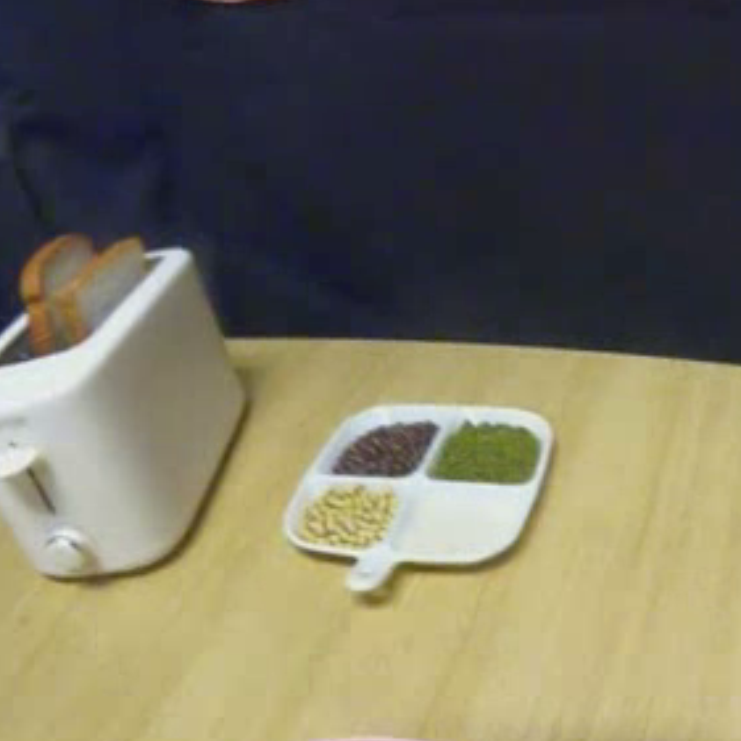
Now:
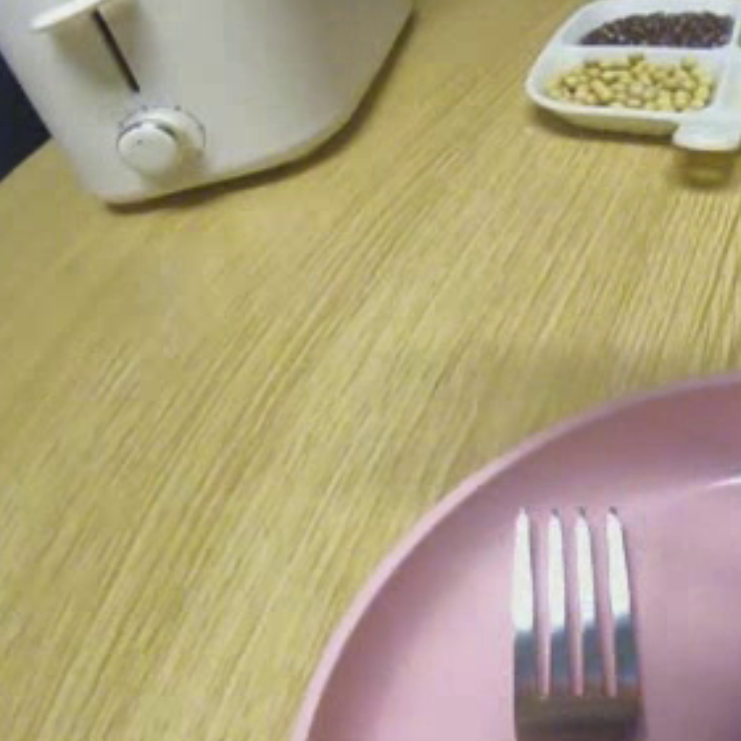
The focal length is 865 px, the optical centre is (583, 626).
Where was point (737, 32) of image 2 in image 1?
[433, 451]
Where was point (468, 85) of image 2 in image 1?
[262, 498]
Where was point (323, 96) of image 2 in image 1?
[169, 517]
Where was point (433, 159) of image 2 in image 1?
[230, 571]
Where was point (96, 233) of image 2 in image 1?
[37, 592]
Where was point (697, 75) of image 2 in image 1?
[389, 505]
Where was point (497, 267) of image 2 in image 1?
[249, 662]
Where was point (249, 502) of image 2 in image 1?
out of view
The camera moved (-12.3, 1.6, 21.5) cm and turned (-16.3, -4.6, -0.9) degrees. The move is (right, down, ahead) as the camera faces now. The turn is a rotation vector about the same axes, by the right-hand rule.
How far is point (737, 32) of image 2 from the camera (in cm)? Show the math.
In image 1: (433, 451)
Lens distortion: too large to triangulate
Estimated depth ≈ 28.8 cm
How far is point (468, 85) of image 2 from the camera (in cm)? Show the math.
In image 1: (262, 498)
Lens distortion: too large to triangulate
Estimated depth ≈ 31.2 cm
